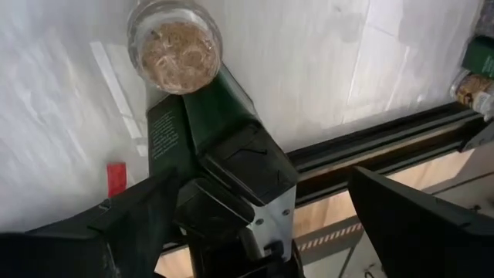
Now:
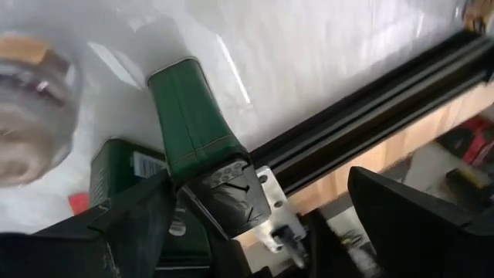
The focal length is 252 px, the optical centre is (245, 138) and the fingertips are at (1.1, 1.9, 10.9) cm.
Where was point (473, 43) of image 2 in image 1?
[461, 114]
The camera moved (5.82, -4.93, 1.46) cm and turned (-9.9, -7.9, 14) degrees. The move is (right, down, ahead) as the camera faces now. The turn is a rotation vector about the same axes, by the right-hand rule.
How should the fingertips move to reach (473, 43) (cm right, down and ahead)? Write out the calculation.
Match in image 1: (461, 114)
Lens distortion: small
Corrected for the turn = (461, 114) rotated by (9.9, 7.9, -14) degrees = (523, -6)
Disparity in x = 523 − 473 = 50 px
Pixels from centre = 523 − 245 = 278 px
Depth = (focal length × move right − pixels from centre × move ahead) ÷ disparity = (252 × 5.82 − 278 × 1.46) ÷ 50 = (1466.64 − 405.88) ÷ 50 = 1060.76 ÷ 50 = 21.2 cm
Right of the camera ≈ 19.4 cm
Down from the camera ≈ -8.1 cm
Offset = (right, down, depth) − fingertips = (19.4, -8.1, 21.2) − (1.1, 1.9, 10.9) = (18.3, -10.0, 10.3) cm
Would closing now pinch that exact spot? no
